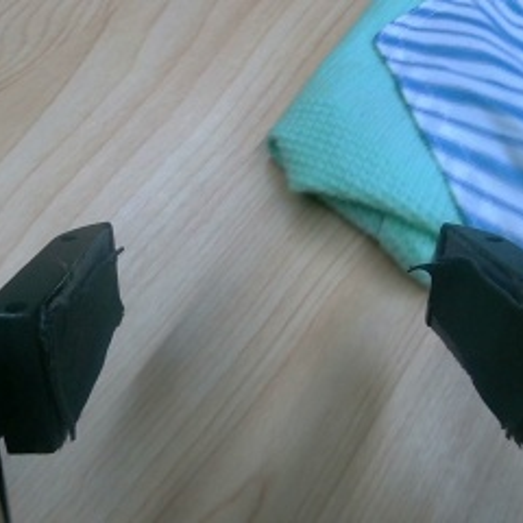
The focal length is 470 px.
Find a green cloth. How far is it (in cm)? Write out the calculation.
Location: (349, 149)
Opposite edges: (273, 156), (414, 129)
Size in pixels = √((414 - 273)² + (156 - 129)²) = 144 px
Actual size ≈ 4.1 cm
Distance from the camera = focal length · actual size / size in pixels = 470 · 4.1 / 144 = 13.4 cm
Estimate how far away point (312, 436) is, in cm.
11.1
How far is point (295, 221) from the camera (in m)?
0.136
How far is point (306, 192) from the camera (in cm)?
14.0
